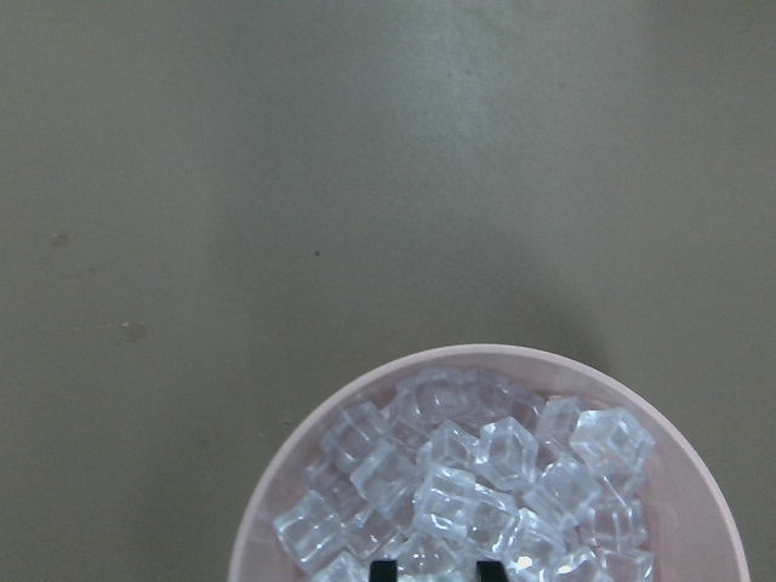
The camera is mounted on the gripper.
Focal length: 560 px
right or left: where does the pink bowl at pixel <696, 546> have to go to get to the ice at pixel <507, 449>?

left

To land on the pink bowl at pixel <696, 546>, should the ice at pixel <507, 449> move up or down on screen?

down

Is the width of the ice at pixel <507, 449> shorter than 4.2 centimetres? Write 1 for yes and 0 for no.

1

